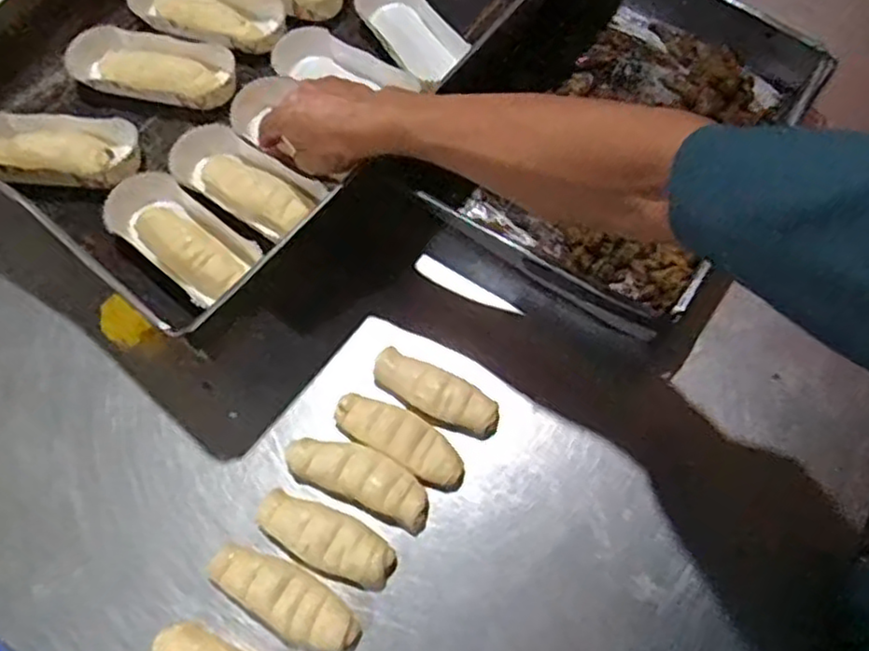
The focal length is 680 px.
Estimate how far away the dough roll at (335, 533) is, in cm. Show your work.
Opposite edges: (260, 504), (393, 571)
Physical size ≈ 11.5 cm
Apparent size = √((393 - 260)² + (571 - 504)²) = 149 px
Depth = focal length × physical size / apparent size = 680 × 11.5 / 149 = 52.5 cm
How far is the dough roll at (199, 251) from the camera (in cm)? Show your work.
Opposite edges: (140, 211), (231, 286)
Physical size ≈ 9.7 cm
Apparent size = √((231 - 140)² + (286 - 211)²) = 118 px
Depth = focal length × physical size / apparent size = 680 × 9.7 / 118 = 55.9 cm
